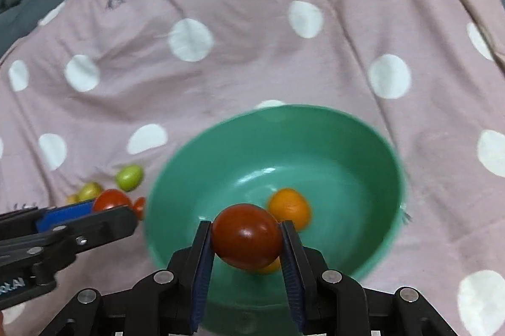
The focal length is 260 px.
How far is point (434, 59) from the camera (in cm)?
28.3
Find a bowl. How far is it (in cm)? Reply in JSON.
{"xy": [333, 133], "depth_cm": 25.3}
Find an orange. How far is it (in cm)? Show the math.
Location: (289, 208)
Endpoints: (269, 197), (311, 218)
Size in pixels = √((311 − 269)² + (218 − 197)²) = 47 px
Actual size ≈ 4.2 cm
Distance from the camera = focal length × actual size / size in pixels = 260 × 4.2 / 47 = 23.2 cm
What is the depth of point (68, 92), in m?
0.39
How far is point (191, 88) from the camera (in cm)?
40.8
